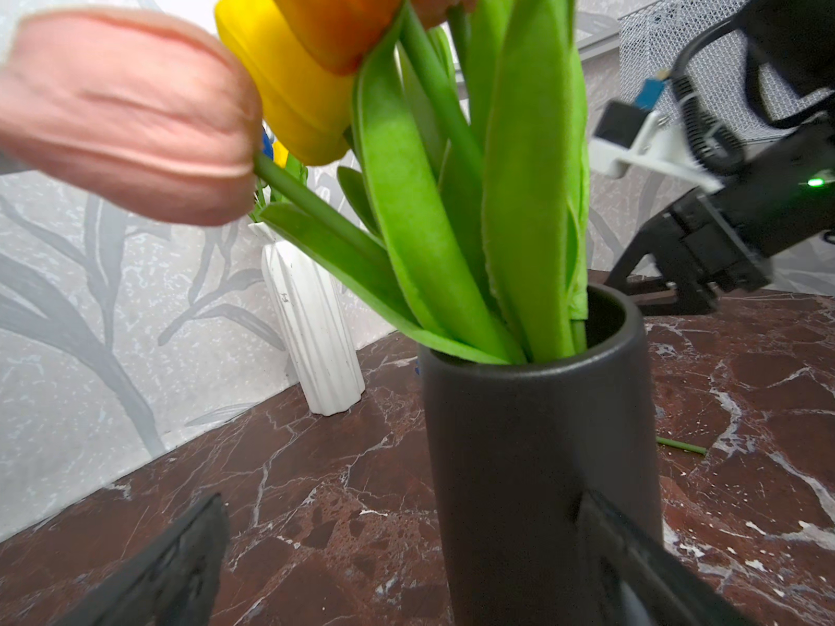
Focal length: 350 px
Query: Would shifting the pink tulip @ (x=121, y=103) a little to the right in the picture bring it closer to the black vase @ (x=538, y=431) there?
Result: yes
Query: If a plate must go to the right of both the black vase @ (x=538, y=431) and the pink tulip @ (x=121, y=103) in the image, which one must it go beside, the black vase @ (x=538, y=431) or the pink tulip @ (x=121, y=103)?
Result: the black vase
Query: Suppose the photo is turned upside down. Does the pink tulip @ (x=121, y=103) end up nearer the top than the black vase @ (x=538, y=431)?
Result: no
Query: To get the pink tulip @ (x=121, y=103) sharp after focusing on the black vase @ (x=538, y=431), would the focus have to move farther out?
Result: no
